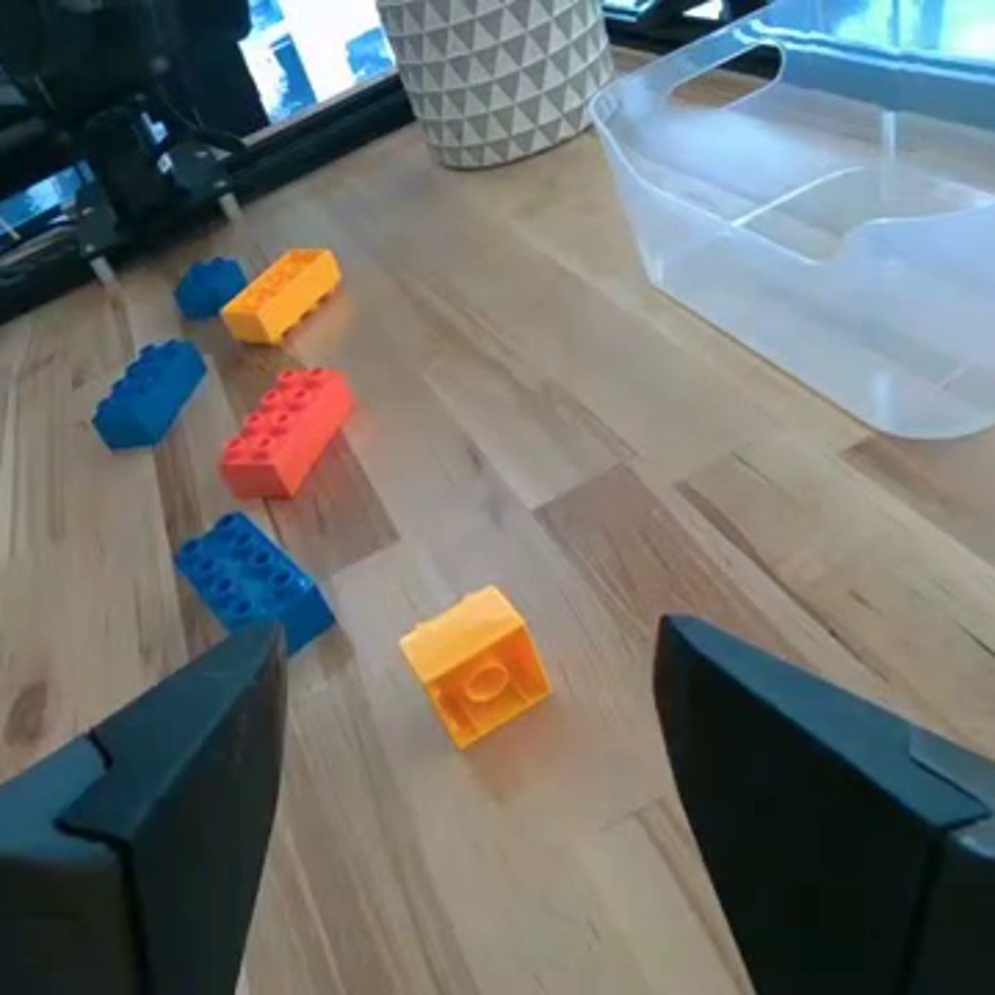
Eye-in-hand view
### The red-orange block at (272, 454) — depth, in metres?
0.371

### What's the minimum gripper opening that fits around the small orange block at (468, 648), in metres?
0.031

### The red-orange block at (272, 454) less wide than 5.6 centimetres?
Yes.

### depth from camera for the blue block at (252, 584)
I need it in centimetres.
31.2

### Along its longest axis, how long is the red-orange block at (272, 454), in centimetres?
6.7

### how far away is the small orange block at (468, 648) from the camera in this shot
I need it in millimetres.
243

